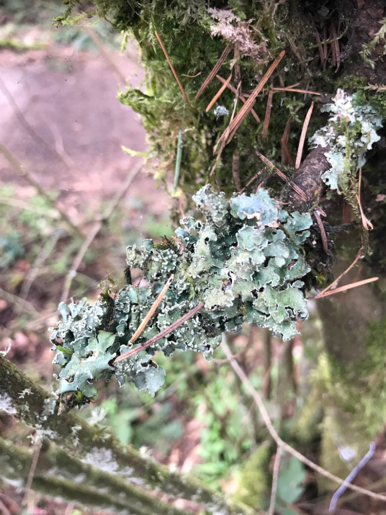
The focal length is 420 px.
How far is the foliose lichen @ (204, 272) from where the picture was taken, in mm?
Answer:
It's roughly 88 mm from the lens.
Range to the brown pine needle @ (252, 99), in mm?
Answer:
Around 111 mm.
Is the point at (295, 306) out past 200 mm from the camera?
Answer:
no
camera to the point at (377, 78) distance pls
Report lengths in mm.
Answer:
Roughly 99 mm from the viewpoint.
Tell me if the point at (295, 127) is beyond 200 mm from the camera.
Answer:
no
Quick one: depth of the point at (354, 40), in mm?
Answer:
101 mm from the camera.
Find the distance between the foliose lichen @ (204, 272) and the brown pine needle @ (252, 99). Report lengths in mm.
Answer:
That's roughly 51 mm.
